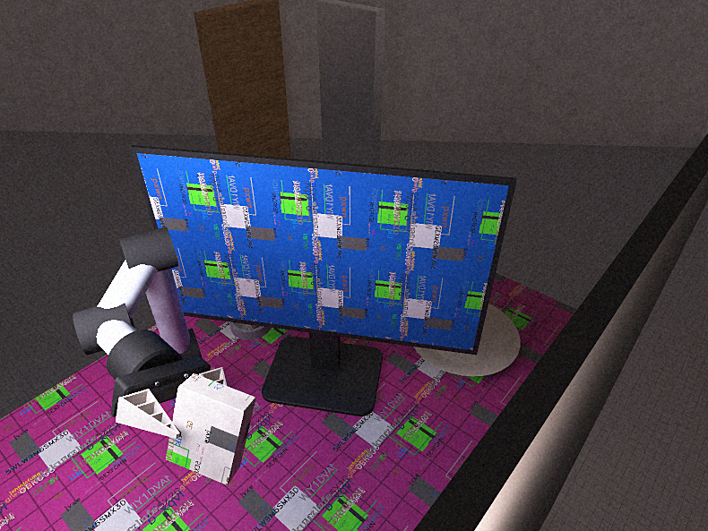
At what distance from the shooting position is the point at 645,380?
200.8 cm

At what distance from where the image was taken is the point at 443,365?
1.009m

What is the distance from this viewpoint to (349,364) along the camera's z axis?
102.1 centimetres

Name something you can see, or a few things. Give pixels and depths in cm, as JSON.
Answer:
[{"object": "monitor", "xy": [329, 259], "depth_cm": 82.1}, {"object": "box", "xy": [210, 428], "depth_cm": 48.8}]

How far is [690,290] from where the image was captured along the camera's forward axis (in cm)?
243.5

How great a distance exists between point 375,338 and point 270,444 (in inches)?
10.39

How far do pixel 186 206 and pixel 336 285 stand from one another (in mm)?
274

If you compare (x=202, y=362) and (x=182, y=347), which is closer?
(x=202, y=362)

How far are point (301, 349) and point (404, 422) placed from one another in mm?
264

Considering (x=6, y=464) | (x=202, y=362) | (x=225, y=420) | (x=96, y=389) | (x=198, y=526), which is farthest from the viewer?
(x=96, y=389)

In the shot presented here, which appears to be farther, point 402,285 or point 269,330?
point 269,330

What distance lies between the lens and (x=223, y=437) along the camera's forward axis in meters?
0.487

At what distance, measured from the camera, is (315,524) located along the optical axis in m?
0.782

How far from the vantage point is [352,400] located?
37.49 inches

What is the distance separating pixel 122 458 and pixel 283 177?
1.849ft

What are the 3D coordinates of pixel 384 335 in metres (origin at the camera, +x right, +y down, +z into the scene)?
(0.054, 0.126, 0.907)

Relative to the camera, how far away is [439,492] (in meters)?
0.822

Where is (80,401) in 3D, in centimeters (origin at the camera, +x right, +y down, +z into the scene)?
(-52.2, 26.0, 96.1)
